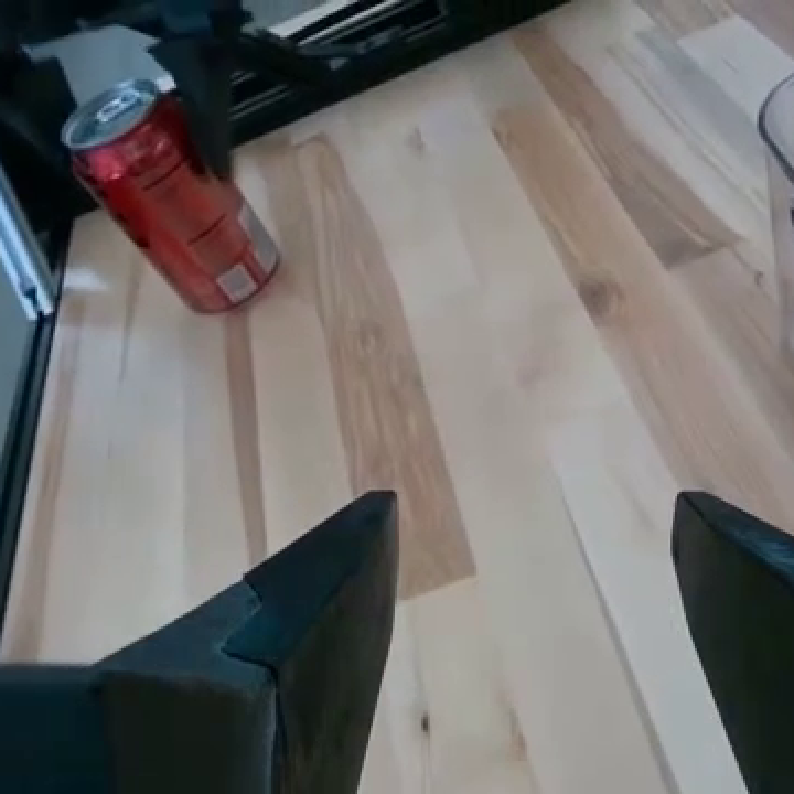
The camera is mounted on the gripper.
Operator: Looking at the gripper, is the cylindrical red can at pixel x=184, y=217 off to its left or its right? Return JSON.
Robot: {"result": "left"}
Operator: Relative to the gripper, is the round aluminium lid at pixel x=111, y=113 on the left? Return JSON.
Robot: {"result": true}
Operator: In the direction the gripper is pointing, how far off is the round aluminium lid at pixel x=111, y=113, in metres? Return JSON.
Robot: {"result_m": 0.28}
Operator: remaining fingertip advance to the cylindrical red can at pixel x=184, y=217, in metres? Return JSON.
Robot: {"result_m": 0.28}
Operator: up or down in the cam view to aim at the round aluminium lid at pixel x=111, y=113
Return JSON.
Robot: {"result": "up"}
